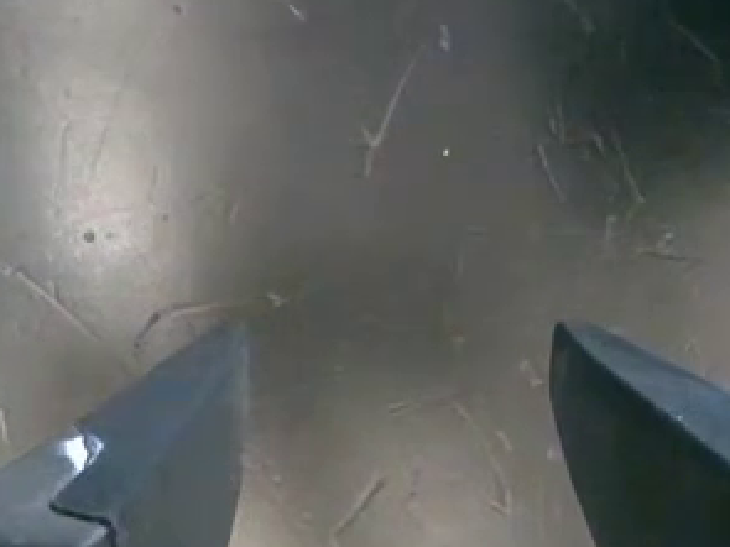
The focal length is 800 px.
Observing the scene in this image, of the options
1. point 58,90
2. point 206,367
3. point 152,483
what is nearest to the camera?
point 152,483

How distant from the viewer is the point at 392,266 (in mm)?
211

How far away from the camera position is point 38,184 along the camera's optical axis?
0.200 m

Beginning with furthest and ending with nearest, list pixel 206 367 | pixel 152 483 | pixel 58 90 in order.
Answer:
pixel 58 90 → pixel 206 367 → pixel 152 483

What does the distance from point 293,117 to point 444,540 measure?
0.381 feet

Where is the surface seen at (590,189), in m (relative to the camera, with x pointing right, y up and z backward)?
(0.061, 0.023, -0.218)

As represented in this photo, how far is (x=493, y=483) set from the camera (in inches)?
8.44

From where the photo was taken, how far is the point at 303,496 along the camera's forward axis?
0.208 metres

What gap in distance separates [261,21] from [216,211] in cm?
5.1

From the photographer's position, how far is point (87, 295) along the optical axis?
20.1 cm

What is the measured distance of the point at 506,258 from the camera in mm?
215

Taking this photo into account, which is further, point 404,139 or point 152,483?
point 404,139

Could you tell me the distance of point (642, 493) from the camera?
3.31 inches

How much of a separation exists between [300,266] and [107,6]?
0.272 feet

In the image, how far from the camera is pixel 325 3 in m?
0.209

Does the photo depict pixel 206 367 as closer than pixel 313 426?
Yes

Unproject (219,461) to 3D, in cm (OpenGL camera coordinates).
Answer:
(-1.6, -2.0, -8.8)

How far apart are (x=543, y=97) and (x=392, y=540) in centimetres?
12.3

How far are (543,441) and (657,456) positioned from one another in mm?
139

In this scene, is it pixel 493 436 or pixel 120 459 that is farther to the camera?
pixel 493 436

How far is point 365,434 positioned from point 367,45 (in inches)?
3.99

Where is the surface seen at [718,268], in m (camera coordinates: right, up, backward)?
(0.097, 0.002, -0.223)

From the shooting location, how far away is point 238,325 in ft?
0.677
